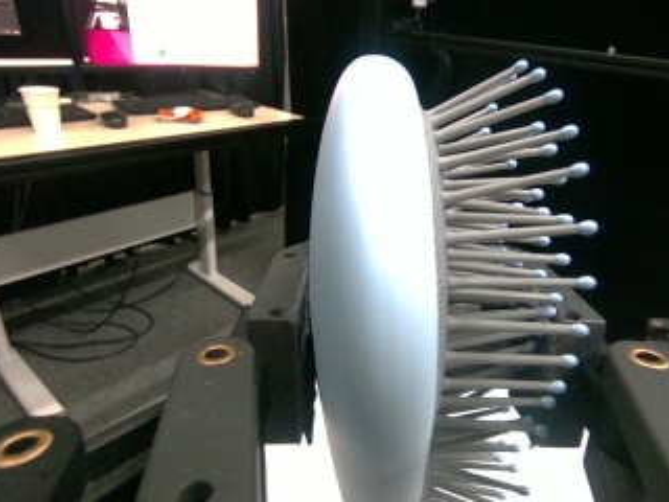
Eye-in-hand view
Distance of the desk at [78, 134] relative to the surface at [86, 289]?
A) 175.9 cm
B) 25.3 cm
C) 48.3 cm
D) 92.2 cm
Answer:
D
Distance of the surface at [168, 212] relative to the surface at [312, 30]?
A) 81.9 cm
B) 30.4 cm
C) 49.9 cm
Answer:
A
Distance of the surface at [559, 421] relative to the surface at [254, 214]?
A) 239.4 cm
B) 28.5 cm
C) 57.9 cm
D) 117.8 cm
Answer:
A
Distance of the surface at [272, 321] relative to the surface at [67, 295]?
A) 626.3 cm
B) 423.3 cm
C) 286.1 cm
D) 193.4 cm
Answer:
D
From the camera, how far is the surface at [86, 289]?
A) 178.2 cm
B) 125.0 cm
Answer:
A
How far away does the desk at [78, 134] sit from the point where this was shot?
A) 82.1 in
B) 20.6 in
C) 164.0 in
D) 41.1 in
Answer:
D
